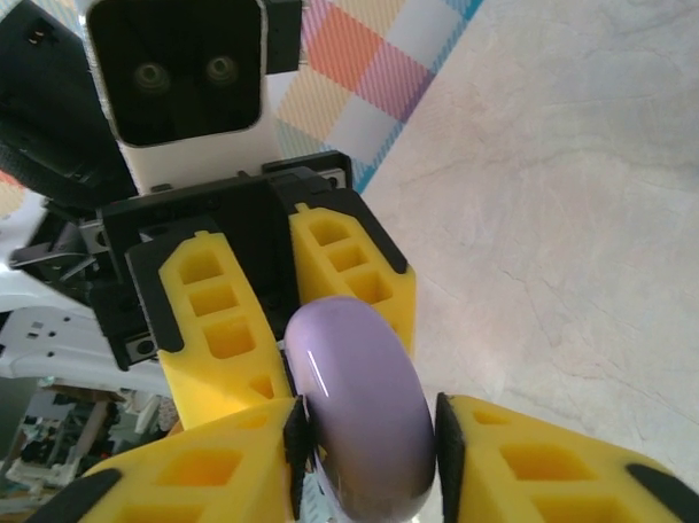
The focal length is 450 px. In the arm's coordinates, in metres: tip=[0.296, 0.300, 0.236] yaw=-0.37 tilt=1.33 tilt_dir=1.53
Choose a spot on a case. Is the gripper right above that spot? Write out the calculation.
Case: at (358, 408)
Spot straight below the gripper: (369, 419)
Offset right in the picture ≈ 0.009 m (measured parallel to the ground, though from here the point appears left of the landing spot)
Offset up in the picture ≈ -0.002 m
Picture right, in the arm's axes = (cos(yaw), sin(yaw)) = (cos(-0.37), sin(-0.37)) = (0.932, -0.362)
Picture up, in the arm's axes = (-sin(yaw), cos(yaw)) = (0.362, 0.932)
Move = offset right × picture right + offset up × picture up = 0.009 × (0.932, -0.362) + (-0.002) × (0.362, 0.932) = (0.008, -0.005) m
New position = tip + move = (0.296, 0.300) + (0.008, -0.005) = (0.304, 0.295) m
Length of the move = √(0.008² + (-0.005)²) = 0.009 m
Lined up (within 0.02 m)? 0.009 < 0.02, so yes
